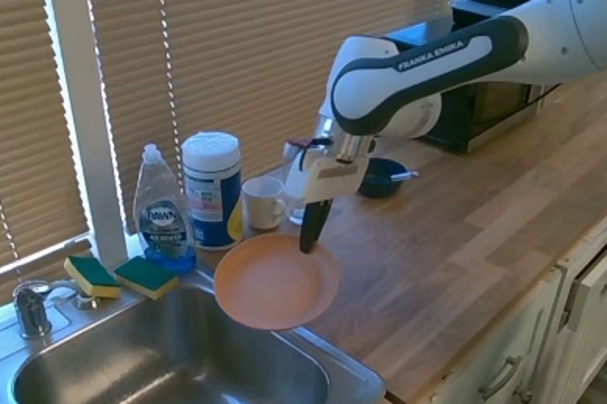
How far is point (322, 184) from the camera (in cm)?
95.3
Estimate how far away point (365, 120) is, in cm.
80.6
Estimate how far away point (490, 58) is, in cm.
71.7
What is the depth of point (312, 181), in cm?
92.4
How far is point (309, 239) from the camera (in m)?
1.018
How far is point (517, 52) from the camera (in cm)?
70.9
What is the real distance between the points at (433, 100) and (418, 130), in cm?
4.5
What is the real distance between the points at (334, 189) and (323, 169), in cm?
6.4
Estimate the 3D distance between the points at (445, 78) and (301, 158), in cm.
24.1
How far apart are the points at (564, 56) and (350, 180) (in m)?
0.399
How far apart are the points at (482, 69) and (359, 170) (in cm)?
35.1
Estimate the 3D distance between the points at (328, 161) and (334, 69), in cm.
13.7
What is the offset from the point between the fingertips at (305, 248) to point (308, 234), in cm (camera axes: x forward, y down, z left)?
-1.9, -2.4, -0.4
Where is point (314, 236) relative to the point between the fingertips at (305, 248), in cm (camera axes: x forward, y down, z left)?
-1.8, -2.1, -1.4
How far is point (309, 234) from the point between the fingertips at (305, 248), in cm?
3.3
